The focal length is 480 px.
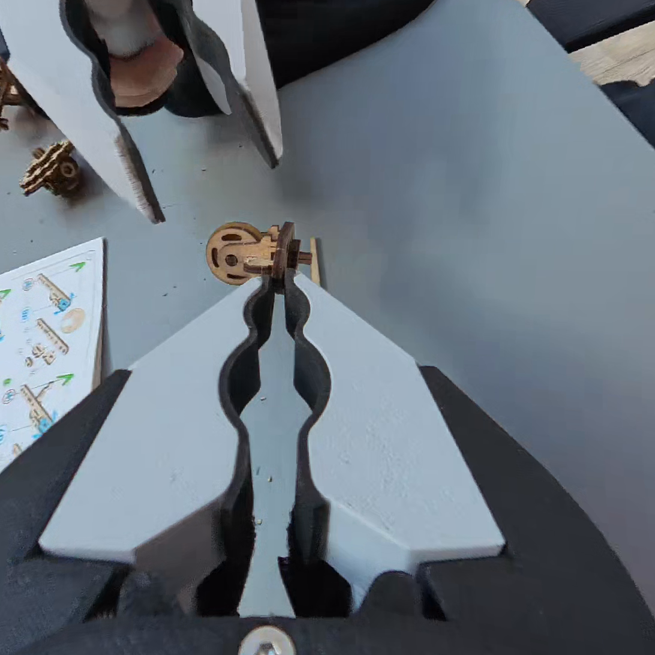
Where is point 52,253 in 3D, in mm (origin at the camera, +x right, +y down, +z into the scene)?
(-164, -44, 270)

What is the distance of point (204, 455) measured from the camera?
76 mm

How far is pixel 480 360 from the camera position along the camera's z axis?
191mm

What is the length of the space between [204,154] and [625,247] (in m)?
0.212

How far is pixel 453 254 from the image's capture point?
21.3 cm

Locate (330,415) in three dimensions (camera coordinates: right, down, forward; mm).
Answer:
(0, 15, 85)

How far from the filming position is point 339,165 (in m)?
0.247

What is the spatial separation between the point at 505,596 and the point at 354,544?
0.76 inches

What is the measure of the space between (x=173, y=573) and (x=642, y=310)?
0.184 meters

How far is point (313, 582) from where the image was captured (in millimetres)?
172

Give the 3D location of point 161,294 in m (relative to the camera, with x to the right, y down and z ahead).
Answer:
(-0.086, -0.017, 0.239)

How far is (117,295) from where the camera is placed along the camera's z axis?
246mm

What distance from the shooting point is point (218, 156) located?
271mm

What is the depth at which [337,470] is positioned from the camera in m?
0.076

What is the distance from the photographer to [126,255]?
0.256 metres
